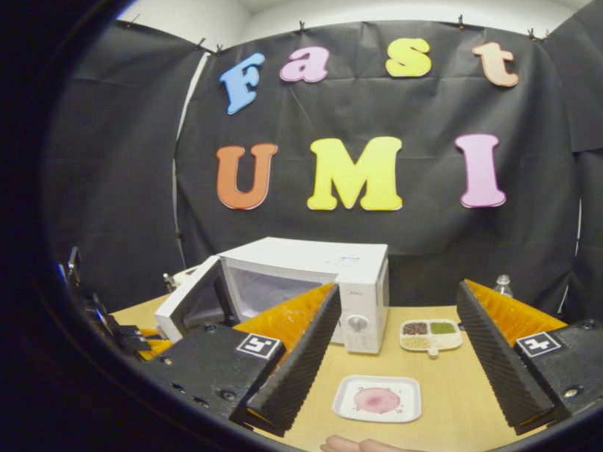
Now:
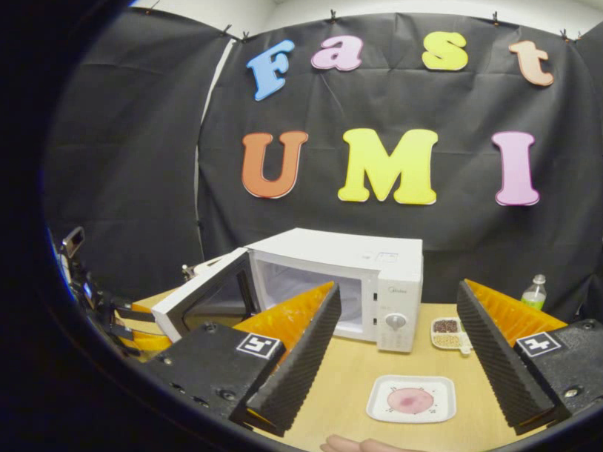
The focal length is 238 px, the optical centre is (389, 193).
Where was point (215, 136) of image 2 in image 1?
[190, 150]
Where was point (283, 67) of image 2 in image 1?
[254, 80]
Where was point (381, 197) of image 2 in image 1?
[348, 205]
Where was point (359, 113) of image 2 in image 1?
[326, 123]
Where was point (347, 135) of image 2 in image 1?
[314, 145]
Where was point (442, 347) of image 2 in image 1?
[410, 348]
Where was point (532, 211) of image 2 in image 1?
[500, 212]
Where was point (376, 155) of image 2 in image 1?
[342, 164]
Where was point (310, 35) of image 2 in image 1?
[280, 47]
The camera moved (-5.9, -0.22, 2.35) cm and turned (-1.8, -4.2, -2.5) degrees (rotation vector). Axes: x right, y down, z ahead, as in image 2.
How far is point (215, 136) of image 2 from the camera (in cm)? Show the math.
In image 1: (190, 150)
Lens distortion: too large to triangulate
Depth ≈ 77.4 cm
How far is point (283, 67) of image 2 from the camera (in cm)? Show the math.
In image 1: (254, 80)
Lens distortion: too large to triangulate
Depth ≈ 80.2 cm
